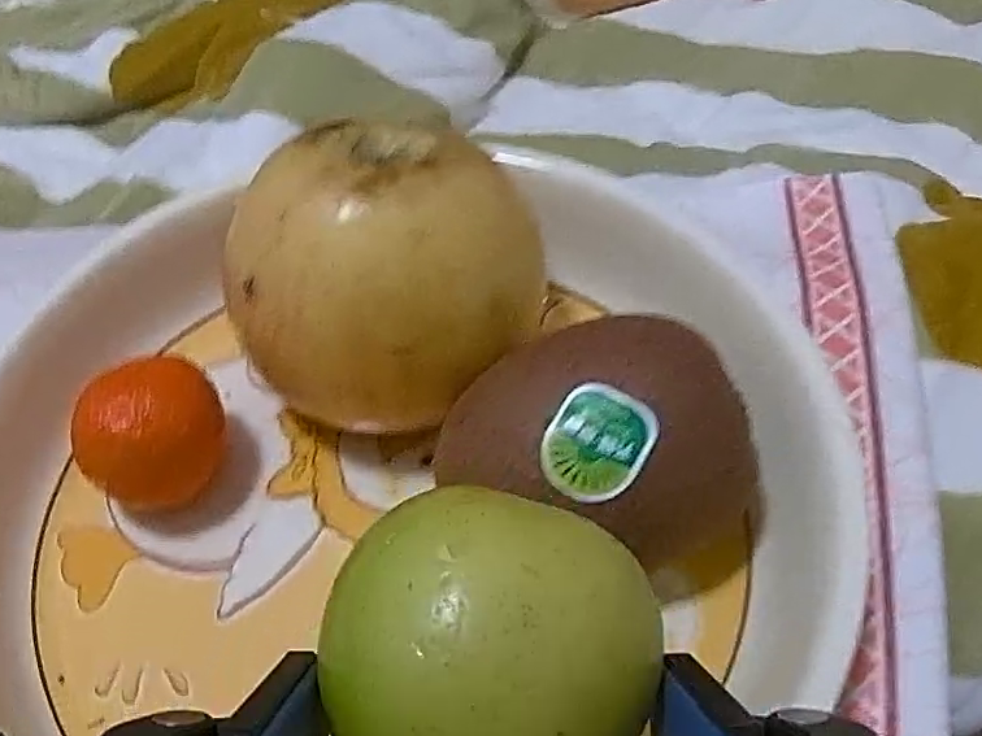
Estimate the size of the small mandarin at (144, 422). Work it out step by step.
Real size ≈ 3.6 cm
Endpoints: (118, 364), (184, 511)
Size in pixels = √((184 − 118)² + (511 − 364)²) = 161 px
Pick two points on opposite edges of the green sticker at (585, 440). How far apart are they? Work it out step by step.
Real size ≈ 1.9 cm
Endpoints: (549, 422), (643, 470)
Size in pixels = √((643 − 549)² + (470 − 422)²) = 106 px
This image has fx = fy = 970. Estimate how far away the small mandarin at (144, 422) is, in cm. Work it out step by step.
Depth = focal length × real size ÷ size in pixels = 970 × 3.6 ÷ 161 = 21.7 cm
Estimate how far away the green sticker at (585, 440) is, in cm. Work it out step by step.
Depth = focal length × real size ÷ size in pixels = 970 × 1.9 ÷ 106 = 17.4 cm
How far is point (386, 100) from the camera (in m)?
0.554
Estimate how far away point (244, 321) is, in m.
0.199
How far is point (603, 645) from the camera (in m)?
0.122
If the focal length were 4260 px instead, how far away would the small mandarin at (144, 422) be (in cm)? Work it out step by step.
Depth = focal length × real size ÷ size in pixels = 4260 × 3.6 ÷ 161 = 95.3 cm
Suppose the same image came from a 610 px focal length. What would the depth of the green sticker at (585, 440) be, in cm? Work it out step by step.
Depth = focal length × real size ÷ size in pixels = 610 × 1.9 ÷ 106 = 10.9 cm
